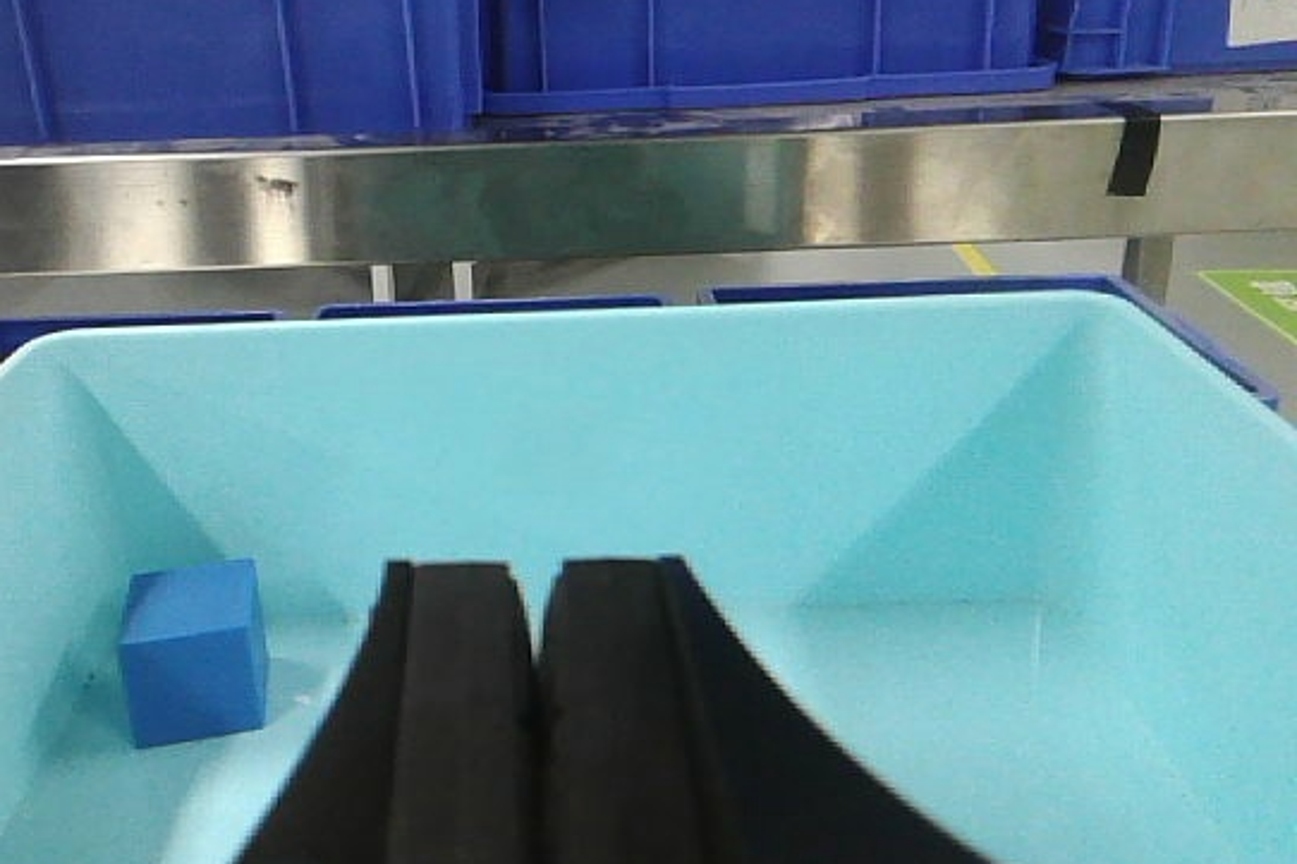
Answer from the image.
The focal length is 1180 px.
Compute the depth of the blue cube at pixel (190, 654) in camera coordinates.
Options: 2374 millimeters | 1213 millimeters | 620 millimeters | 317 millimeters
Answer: 317 millimeters
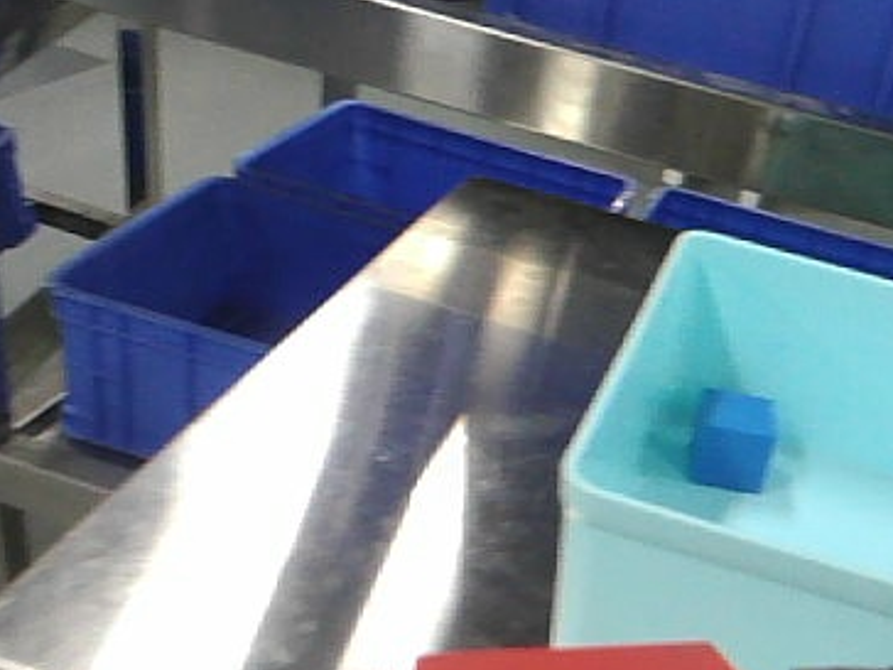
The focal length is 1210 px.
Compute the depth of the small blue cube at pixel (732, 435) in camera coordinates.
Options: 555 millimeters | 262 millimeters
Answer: 555 millimeters
